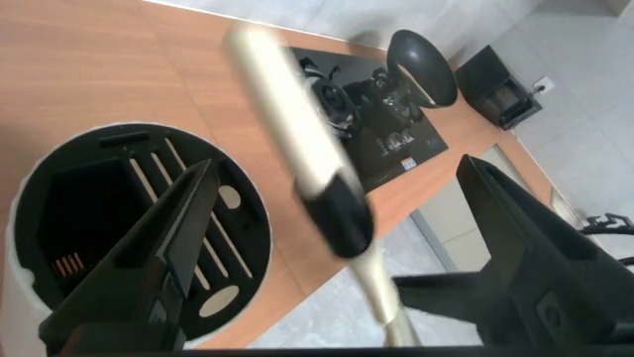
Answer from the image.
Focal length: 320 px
The black pan seen at 421,64 sits 123.3 centimeters from the camera.
The z-distance from the camera to pixel 234,235 is 21.6 centimeters.
The camera's distance to pixel 527,41 comes out to 170.1 centimeters.
The range from the camera to pixel 281,21 is 82.3 centimeters.
Pixel 299,19 lies at roughly 84.1 centimeters from the camera.
Comparing pixel 237,229 with pixel 32,214, the object at greater depth is pixel 237,229.
By my estimate, pixel 569,66 is 164.9 centimeters from the camera.
Measured point to point, the black pan seen at 421,64 and pixel 527,41 are 93.0 centimeters apart.
